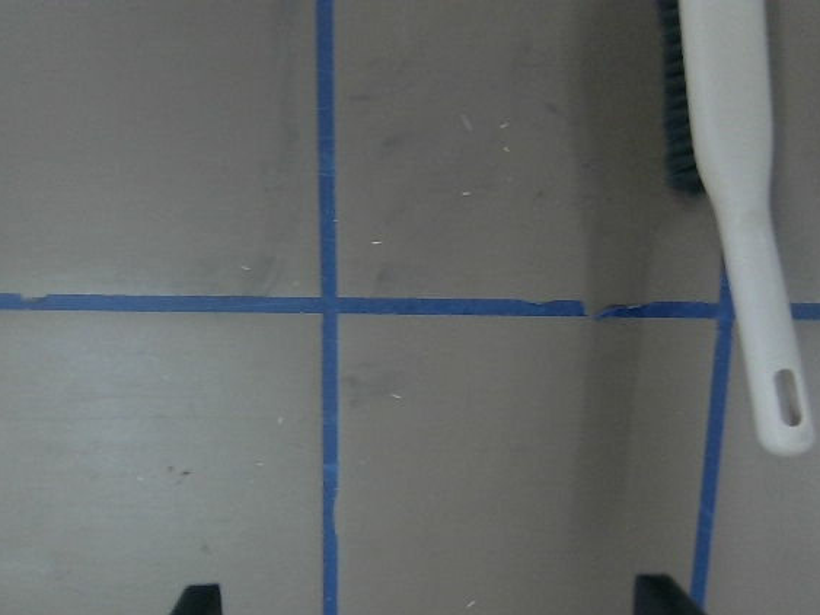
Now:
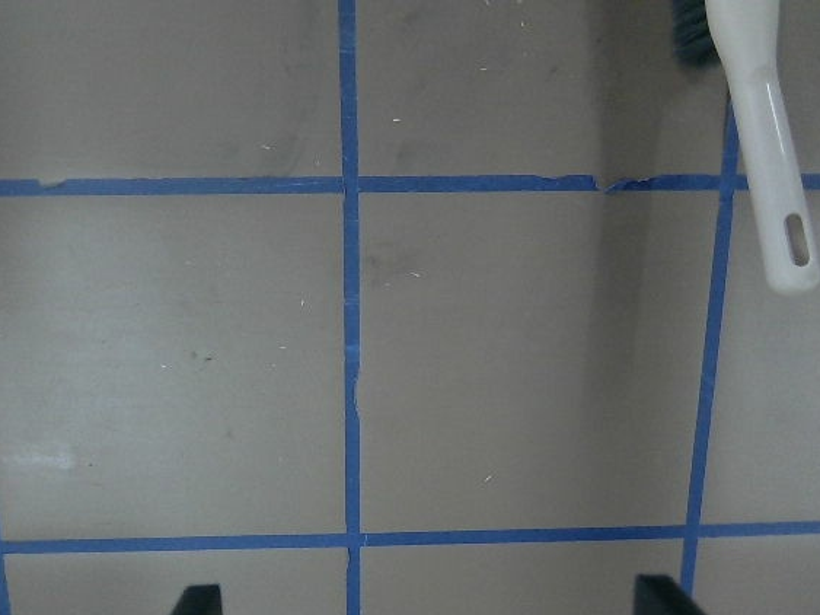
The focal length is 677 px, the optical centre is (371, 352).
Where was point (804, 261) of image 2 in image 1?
[796, 420]
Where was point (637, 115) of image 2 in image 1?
[628, 241]
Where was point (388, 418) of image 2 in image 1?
[365, 538]
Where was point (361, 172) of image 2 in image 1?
[340, 293]
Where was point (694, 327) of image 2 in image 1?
[689, 457]
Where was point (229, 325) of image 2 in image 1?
[206, 441]
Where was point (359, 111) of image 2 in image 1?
[338, 233]
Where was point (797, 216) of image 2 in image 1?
[789, 371]
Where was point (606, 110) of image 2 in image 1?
[595, 234]
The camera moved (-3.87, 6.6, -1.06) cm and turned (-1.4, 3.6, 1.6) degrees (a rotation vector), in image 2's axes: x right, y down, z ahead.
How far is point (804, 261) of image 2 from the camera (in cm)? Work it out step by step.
Same point in image 1: (796, 420)
Lens distortion: small
Without the rotation = (796, 420) rotated by (1.4, -3.6, -1.6) degrees = (740, 390)
Disparity in y = 390 − 261 = 129 px
Pixels from centre = 390 − 352 = 38 px
Depth = (focal length × move down − pixels from centre × move ahead) ÷ disparity = (677 × 6.6 − 38 × (-1.06)) ÷ 129 = (4468.2 − (-40.28)) ÷ 129 = 4508.48 ÷ 129 = 34.9 cm
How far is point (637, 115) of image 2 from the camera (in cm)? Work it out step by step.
Same point in image 1: (628, 241)
Lens distortion: small
Without the rotation = (628, 241) rotated by (1.4, -3.6, -1.6) degrees = (578, 220)
Disparity in y = 220 − 115 = 105 px
Pixels from centre = 220 − 352 = -132 px
Depth = (focal length × move down − pixels from centre × move ahead) ÷ disparity = (677 × 6.6 − (-132) × (-1.06)) ÷ 105 = (4468.2 − 139.92) ÷ 105 = 4328.28 ÷ 105 = 41.2 cm
